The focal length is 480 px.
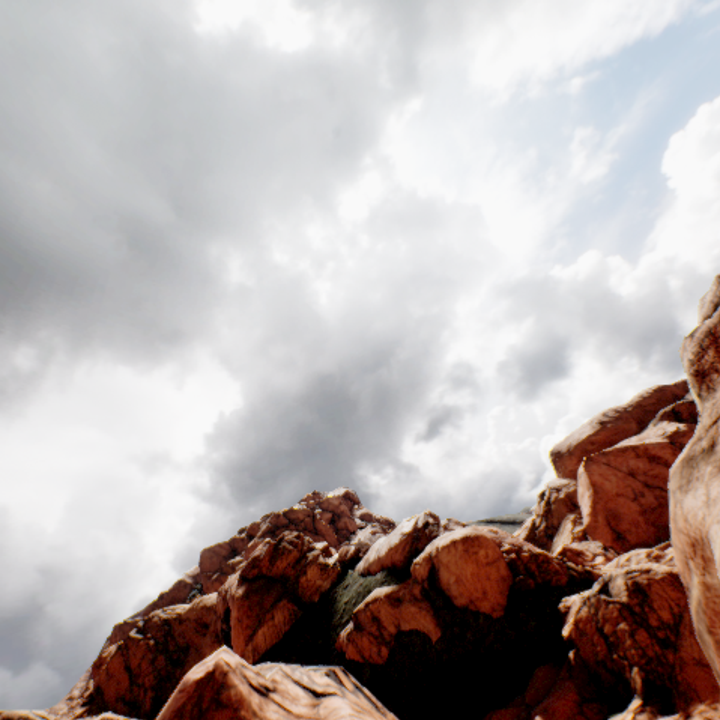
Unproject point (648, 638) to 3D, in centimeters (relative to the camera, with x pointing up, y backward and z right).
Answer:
(-1243, -2212, 1268)

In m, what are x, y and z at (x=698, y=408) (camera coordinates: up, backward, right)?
(-1.22, -12.44, 8.19)

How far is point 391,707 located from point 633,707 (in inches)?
557

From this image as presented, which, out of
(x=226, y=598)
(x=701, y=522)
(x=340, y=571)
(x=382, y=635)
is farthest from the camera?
(x=226, y=598)

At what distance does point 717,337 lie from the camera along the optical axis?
41.0ft

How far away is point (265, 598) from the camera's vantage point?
1811 inches

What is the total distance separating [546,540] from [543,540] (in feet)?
1.34

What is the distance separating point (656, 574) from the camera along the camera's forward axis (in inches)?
947

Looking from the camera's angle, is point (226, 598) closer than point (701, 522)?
No

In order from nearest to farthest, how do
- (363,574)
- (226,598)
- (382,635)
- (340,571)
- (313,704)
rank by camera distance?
(313,704) < (382,635) < (363,574) < (340,571) < (226,598)

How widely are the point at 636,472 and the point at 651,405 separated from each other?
17836 mm

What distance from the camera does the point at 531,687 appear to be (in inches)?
978

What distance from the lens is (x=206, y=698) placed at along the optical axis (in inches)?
446

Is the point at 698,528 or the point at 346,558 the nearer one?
the point at 698,528

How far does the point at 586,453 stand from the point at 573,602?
48718 millimetres

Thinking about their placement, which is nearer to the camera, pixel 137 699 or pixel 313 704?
pixel 313 704

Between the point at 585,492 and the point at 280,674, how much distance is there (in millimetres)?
51560

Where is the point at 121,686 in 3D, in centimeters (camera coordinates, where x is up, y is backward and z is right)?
(-3831, -5327, -2817)

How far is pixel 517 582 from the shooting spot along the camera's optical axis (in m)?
30.2

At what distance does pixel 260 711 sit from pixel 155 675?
5248 centimetres

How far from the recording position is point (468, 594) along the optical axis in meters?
30.3

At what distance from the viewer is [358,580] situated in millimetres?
40119

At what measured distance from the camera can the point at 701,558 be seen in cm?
954
